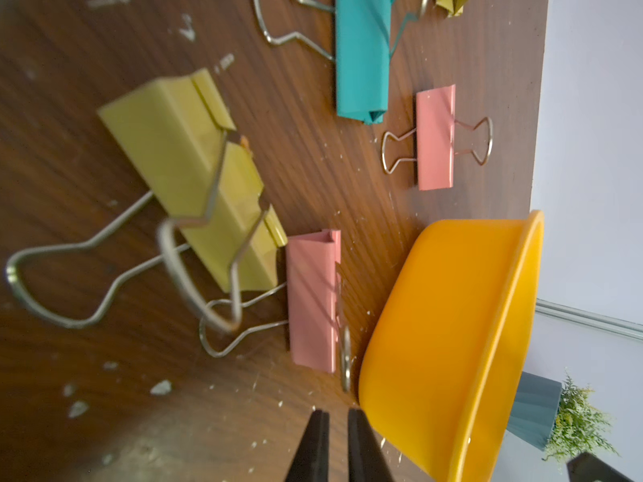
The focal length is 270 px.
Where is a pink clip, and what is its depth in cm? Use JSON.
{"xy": [311, 250], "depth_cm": 10.1}
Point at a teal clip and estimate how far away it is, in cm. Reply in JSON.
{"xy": [362, 17], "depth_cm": 9.9}
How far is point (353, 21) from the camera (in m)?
0.10
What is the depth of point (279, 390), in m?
0.12
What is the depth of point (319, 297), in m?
0.10
